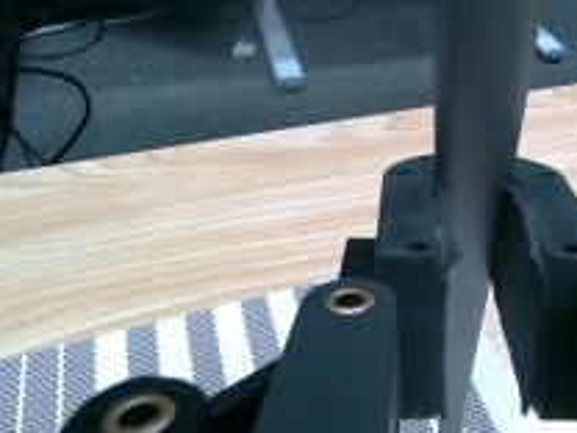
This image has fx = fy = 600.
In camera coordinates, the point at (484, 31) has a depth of 8 cm.
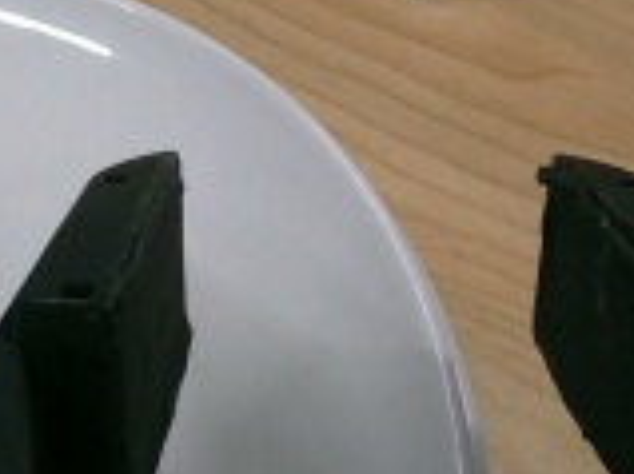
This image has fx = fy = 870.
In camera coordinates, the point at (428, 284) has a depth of 13 cm.
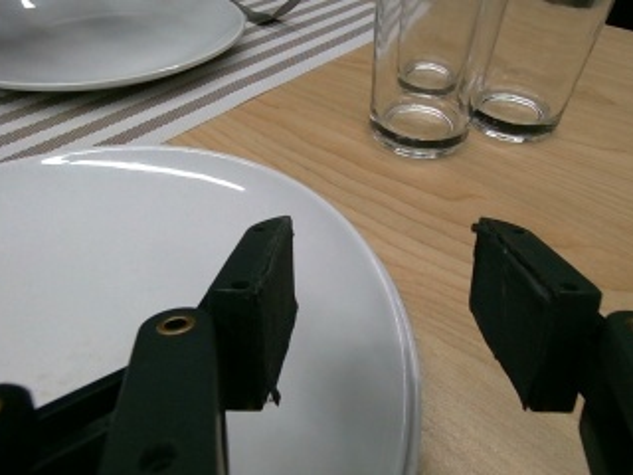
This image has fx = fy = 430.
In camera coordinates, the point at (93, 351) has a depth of 14 cm.
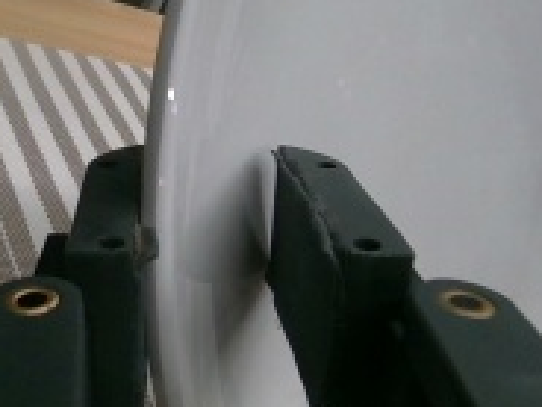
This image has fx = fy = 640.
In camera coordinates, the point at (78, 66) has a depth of 40 cm.
